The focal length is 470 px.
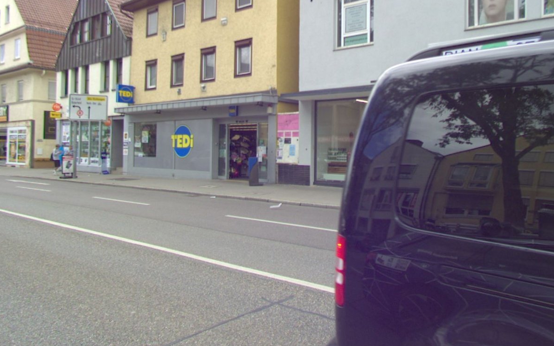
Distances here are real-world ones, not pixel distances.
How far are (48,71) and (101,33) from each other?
9136 mm

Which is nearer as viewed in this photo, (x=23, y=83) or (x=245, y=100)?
(x=245, y=100)

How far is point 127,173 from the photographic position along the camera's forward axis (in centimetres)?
2485

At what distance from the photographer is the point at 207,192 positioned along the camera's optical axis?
1562 centimetres

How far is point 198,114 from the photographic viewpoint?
67.5 ft

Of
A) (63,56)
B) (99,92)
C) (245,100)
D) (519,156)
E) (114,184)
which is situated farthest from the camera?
(63,56)

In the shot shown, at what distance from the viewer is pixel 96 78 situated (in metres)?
26.8

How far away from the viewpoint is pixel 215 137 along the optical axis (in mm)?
20170

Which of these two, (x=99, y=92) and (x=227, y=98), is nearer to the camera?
(x=227, y=98)

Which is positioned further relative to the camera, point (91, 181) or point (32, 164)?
point (32, 164)

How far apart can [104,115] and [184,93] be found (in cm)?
451

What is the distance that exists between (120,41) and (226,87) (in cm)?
887

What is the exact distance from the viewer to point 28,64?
1260 inches

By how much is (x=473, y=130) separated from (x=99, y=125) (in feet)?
90.1

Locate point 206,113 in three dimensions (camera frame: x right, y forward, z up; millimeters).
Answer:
(-3083, 20192, 2539)

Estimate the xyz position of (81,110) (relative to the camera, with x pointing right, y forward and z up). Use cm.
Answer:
(-947, 2247, 296)

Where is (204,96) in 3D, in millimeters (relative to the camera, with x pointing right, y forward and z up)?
(-3252, 20443, 3316)

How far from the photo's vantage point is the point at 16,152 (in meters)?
34.7

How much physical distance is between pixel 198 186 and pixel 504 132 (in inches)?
655

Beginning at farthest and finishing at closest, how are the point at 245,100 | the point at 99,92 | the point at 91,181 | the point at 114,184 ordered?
the point at 99,92 → the point at 91,181 → the point at 114,184 → the point at 245,100

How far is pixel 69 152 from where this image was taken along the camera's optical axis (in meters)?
26.6

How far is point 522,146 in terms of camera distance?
163 centimetres

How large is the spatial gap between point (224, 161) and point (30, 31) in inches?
871
